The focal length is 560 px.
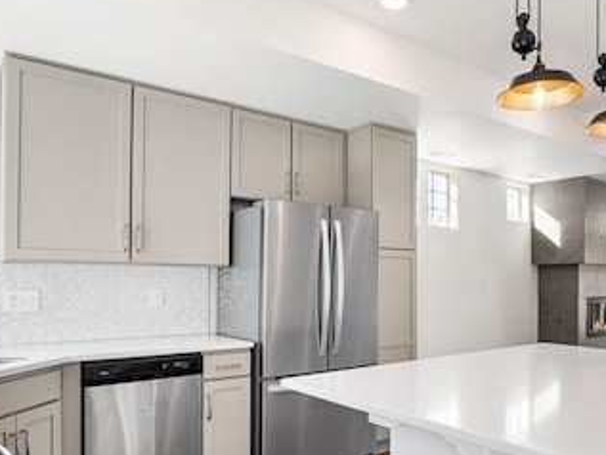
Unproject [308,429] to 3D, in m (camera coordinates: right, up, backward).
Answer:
(0.04, -1.26, -3.37)

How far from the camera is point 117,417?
287 cm

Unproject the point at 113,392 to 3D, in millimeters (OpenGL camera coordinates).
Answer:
(-940, -845, -2867)

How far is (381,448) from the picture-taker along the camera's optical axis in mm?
3940

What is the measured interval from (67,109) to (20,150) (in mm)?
317

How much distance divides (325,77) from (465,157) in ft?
7.01

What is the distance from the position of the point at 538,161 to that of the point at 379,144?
69.1 inches

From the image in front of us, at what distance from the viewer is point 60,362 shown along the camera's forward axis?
2.73 m

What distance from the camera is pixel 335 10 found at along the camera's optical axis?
2.96 m

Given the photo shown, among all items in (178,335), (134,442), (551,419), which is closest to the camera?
(551,419)

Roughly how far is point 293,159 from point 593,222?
356cm

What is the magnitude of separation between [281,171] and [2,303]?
1752 mm

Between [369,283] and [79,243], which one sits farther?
[369,283]

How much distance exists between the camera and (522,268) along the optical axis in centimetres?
582

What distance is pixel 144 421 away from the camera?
9.61 ft

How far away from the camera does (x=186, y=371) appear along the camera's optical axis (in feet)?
10.1

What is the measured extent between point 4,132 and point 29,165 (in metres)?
0.18

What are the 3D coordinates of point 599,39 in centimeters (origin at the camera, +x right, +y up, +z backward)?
(170, 107, -313)

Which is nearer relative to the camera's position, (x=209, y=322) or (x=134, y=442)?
(x=134, y=442)

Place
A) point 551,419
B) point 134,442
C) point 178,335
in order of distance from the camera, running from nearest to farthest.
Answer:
1. point 551,419
2. point 134,442
3. point 178,335

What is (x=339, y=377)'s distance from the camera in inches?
77.4

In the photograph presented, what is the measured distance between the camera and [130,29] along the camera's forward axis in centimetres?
264

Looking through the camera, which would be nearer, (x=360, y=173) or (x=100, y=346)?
(x=100, y=346)
